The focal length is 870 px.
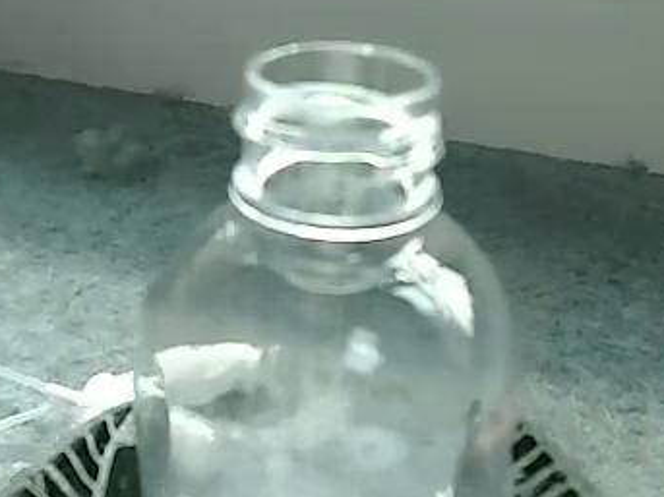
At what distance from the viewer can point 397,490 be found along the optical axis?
0.10 metres

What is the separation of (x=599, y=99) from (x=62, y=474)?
0.37 metres

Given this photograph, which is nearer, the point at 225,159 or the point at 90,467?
the point at 90,467

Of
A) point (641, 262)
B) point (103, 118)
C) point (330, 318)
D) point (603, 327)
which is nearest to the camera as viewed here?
point (330, 318)

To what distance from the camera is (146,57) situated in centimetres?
48.5

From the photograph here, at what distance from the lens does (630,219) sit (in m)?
0.39

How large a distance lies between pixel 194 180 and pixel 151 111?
84mm

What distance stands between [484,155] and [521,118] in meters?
0.03

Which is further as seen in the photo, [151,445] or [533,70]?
[533,70]

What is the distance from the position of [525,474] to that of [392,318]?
26 millimetres

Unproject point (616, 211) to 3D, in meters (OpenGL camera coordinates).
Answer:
(0.125, 0.016, -0.400)

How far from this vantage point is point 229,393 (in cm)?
10.5

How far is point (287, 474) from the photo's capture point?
0.10 meters

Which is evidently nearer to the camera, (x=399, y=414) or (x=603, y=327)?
(x=399, y=414)

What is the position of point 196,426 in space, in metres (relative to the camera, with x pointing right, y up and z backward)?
(-0.017, -0.022, -0.107)

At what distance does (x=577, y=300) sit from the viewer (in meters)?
0.34

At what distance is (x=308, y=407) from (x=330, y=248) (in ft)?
0.06

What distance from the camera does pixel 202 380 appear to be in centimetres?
10.6

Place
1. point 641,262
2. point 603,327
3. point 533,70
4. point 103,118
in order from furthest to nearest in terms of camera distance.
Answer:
point 103,118, point 533,70, point 641,262, point 603,327

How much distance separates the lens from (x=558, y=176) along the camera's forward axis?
42.4 cm

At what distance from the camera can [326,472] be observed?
104 millimetres

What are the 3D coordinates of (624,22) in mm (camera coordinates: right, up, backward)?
(129, 101, -404)

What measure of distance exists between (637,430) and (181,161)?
24.2 cm
